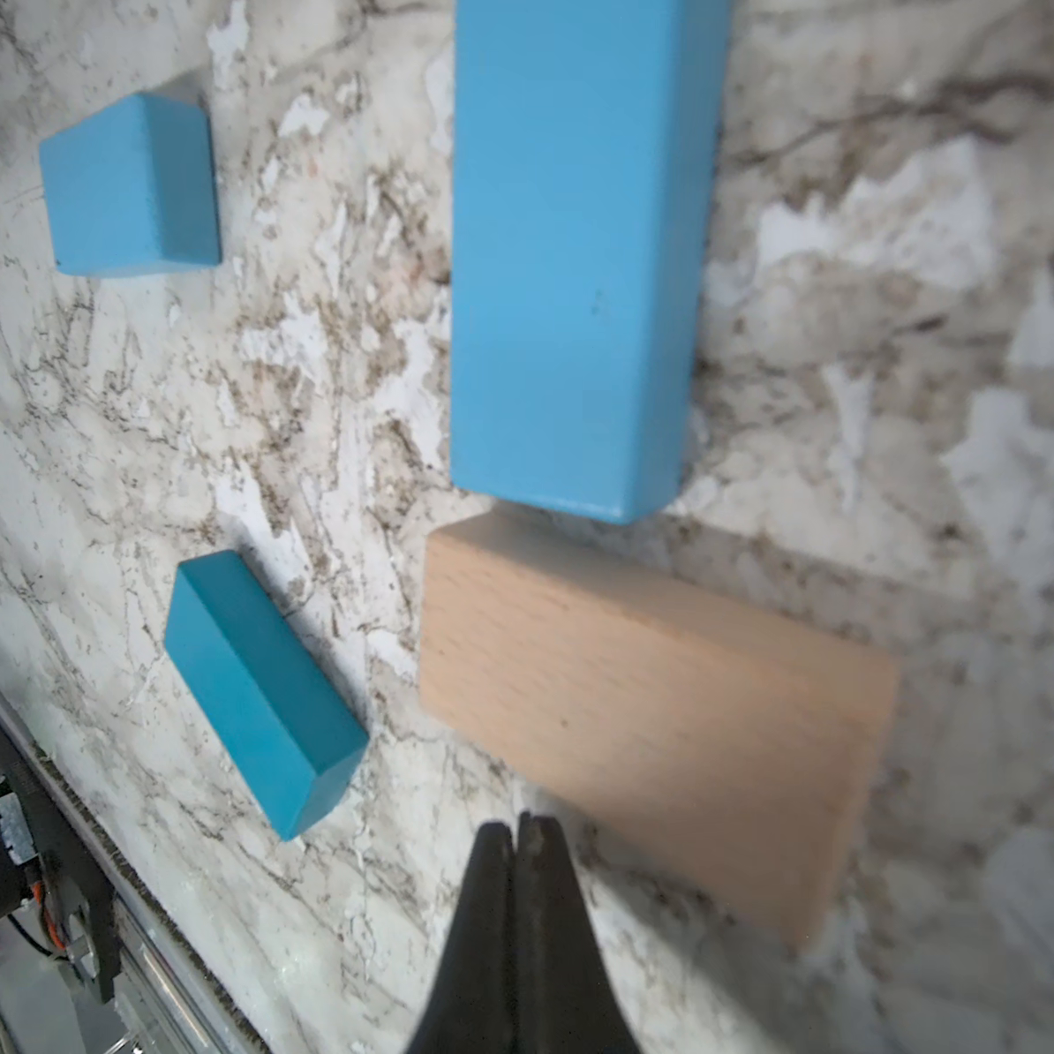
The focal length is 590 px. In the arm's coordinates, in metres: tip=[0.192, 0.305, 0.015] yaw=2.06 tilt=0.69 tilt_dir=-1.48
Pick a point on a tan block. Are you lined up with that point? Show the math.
Tan block: at (651, 718)
Spot straight below the gripper: (544, 820)
Error right in the picture ≈ 0.024 m
Error up in the picture ≈ 0.035 m
Picture right, in the arm's axes = (cos(yaw), sin(yaw)) = (cos(2.06), sin(2.06)) = (-0.470, 0.883)
Picture up, in the arm's axes = (-sin(yaw), cos(yaw)) = (-0.883, -0.470)
Move = error right × picture right + error up × picture up = 0.024 × (-0.470, 0.883) + 0.035 × (-0.883, -0.470) = (-0.042, 0.005) m
Target = tip + move = (0.192, 0.305) + (-0.042, 0.005) = (0.150, 0.310) m
Length of the move = √((-0.042)² + 0.005²) = 0.042 m
Lined up (within 0.02 m)? 0.042 ≥ 0.02, so no
